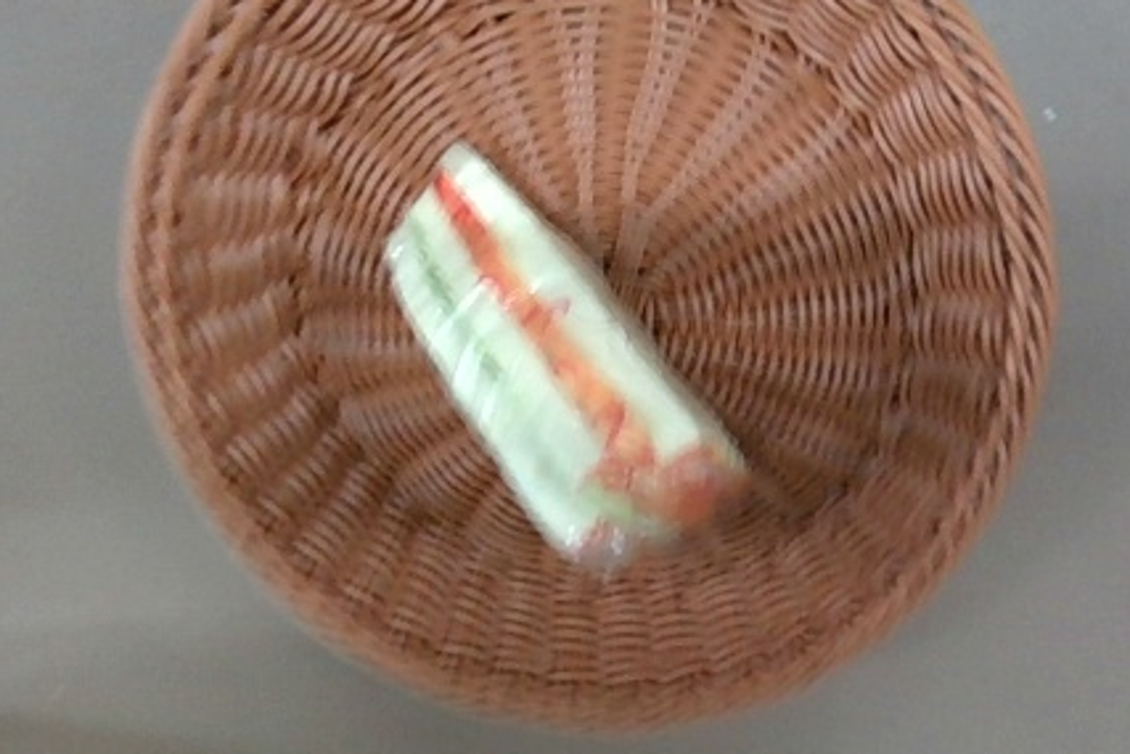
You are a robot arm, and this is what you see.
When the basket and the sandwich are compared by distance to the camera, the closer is the sandwich.
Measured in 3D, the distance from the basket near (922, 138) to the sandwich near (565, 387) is 144 mm.
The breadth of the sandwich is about 54 mm.
